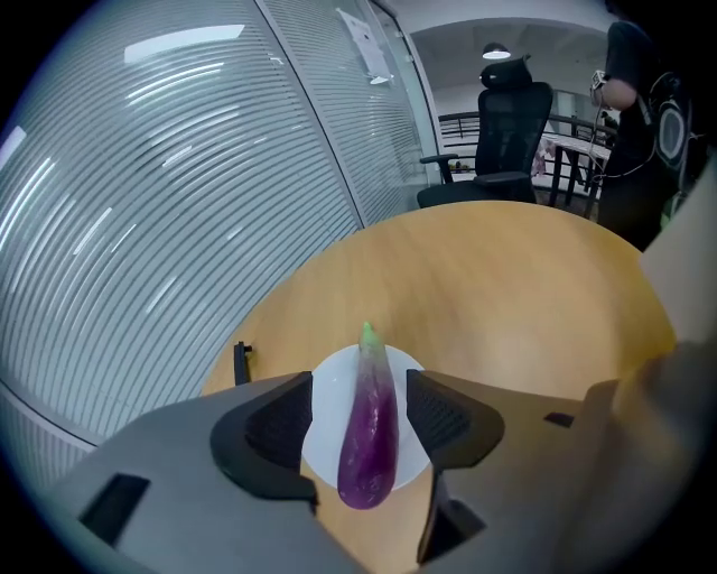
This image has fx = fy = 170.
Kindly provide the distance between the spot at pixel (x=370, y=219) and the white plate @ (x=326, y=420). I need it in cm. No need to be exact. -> The direct distance between the spot at pixel (x=370, y=219) and the white plate @ (x=326, y=420) works out to 73 cm.
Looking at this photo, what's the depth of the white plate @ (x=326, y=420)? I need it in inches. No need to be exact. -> The white plate @ (x=326, y=420) lies at roughly 6 in from the camera.
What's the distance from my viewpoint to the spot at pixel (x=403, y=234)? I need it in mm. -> From the lens, the spot at pixel (x=403, y=234) is about 336 mm away.
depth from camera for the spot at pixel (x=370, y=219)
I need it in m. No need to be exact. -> The distance between the lens and the spot at pixel (x=370, y=219) is 0.72 m.
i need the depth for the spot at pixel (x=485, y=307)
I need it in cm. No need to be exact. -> The spot at pixel (x=485, y=307) has a depth from the camera of 18 cm.
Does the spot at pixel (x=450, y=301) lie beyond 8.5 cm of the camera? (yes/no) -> Yes.
